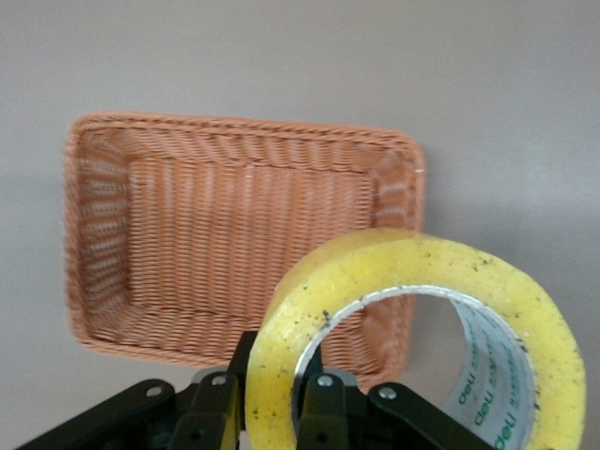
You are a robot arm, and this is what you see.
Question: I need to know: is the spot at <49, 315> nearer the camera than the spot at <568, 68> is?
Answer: No

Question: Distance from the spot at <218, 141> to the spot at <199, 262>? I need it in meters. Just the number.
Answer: 0.140

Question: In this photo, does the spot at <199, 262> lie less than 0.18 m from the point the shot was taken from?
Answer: No

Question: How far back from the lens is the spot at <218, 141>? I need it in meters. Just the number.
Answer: 0.353

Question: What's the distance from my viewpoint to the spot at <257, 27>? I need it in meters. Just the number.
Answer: 0.379

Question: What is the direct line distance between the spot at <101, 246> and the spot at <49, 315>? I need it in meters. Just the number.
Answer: 0.142

